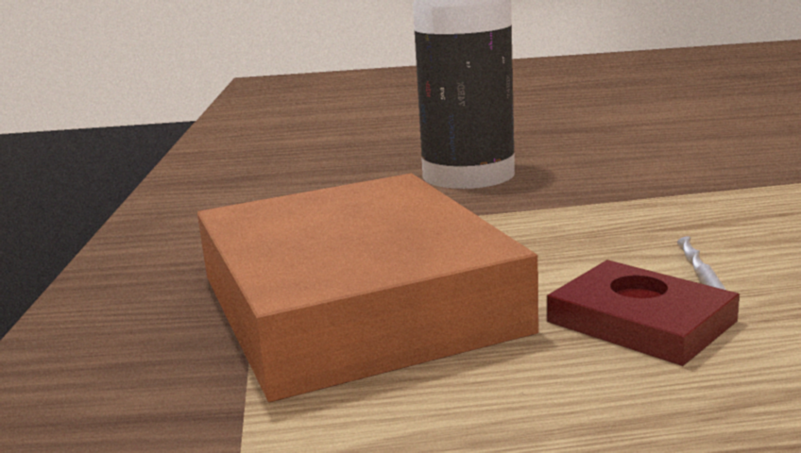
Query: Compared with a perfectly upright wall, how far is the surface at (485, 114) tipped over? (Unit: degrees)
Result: 0 degrees
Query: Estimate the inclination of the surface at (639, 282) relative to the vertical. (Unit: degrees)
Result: 0 degrees
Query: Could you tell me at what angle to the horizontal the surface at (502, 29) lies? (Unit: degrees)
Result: 89 degrees
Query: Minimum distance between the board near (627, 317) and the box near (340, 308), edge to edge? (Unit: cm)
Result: 1 centimeter
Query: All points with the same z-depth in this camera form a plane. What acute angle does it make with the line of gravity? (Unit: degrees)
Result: 20 degrees
